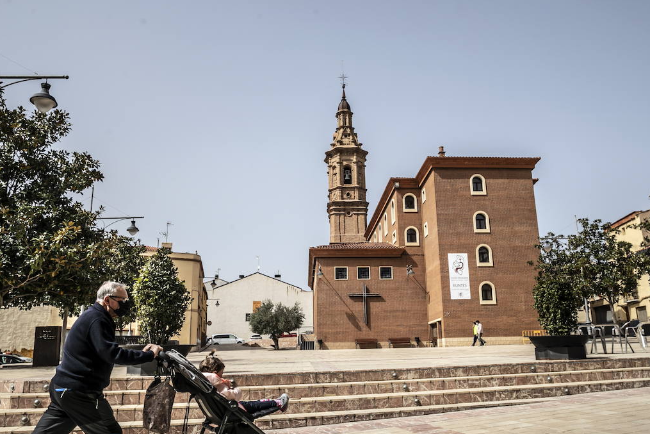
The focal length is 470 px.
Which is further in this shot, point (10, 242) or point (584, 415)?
point (10, 242)

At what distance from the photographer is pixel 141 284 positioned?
12533mm

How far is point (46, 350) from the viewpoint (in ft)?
54.3

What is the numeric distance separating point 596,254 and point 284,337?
36315mm

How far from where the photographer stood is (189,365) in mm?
3952

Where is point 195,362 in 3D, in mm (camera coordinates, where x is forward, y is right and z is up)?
(15146, -4259, -4810)

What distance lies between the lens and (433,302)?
32.4m

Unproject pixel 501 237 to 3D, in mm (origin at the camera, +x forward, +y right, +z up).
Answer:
(31884, 12055, -1451)

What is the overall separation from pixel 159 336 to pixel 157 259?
2177 millimetres

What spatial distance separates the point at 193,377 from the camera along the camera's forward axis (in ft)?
12.7

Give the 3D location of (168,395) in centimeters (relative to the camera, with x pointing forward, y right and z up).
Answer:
(388, -132, -151)

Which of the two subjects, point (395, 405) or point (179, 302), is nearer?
point (395, 405)

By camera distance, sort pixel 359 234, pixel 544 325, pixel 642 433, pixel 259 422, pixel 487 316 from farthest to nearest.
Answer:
1. pixel 359 234
2. pixel 487 316
3. pixel 544 325
4. pixel 259 422
5. pixel 642 433

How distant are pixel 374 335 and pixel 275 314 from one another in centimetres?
1947

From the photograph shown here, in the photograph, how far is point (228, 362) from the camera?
56.5 ft

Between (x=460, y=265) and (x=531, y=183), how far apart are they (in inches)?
321

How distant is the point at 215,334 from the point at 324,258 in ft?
97.4

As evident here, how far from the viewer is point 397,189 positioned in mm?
36969

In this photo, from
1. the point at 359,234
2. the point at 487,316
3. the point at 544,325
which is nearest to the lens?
the point at 544,325

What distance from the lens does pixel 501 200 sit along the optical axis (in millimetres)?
32686

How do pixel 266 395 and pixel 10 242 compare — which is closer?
pixel 266 395

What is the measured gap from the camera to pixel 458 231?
31841 mm

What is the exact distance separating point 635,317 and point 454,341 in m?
23.0
